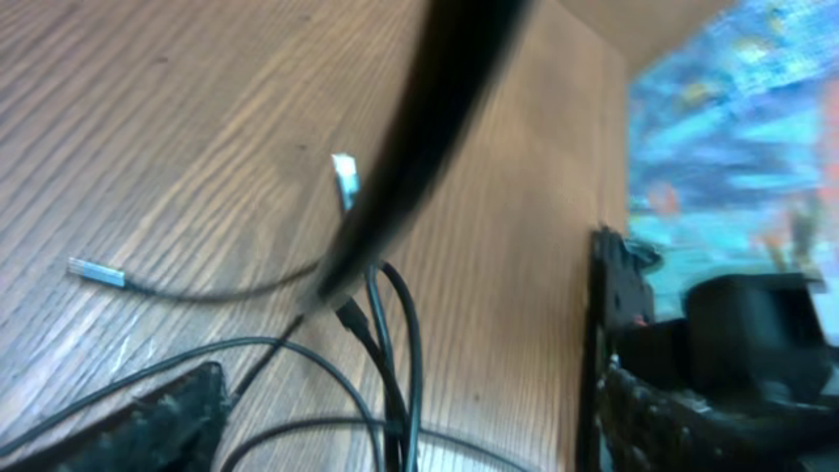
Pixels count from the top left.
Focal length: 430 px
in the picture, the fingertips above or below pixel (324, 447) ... above
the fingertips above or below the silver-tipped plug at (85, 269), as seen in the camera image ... below
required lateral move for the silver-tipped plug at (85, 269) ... left
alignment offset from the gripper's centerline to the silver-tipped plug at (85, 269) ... 18.7 centimetres left, 4.8 centimetres down
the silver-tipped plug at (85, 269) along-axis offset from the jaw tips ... 13.3 centimetres
